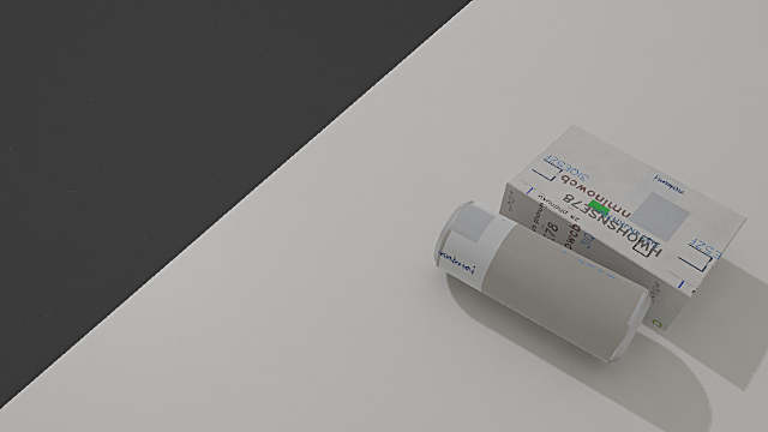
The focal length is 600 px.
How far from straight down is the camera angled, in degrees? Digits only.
40
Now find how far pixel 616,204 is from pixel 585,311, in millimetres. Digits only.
97
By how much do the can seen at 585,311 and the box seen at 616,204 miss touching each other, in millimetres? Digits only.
7
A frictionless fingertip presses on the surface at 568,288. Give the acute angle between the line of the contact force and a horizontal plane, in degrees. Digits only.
60
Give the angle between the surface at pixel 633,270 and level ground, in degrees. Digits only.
89
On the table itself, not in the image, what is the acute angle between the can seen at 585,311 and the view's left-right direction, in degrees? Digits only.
35
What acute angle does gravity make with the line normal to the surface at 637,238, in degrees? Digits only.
0
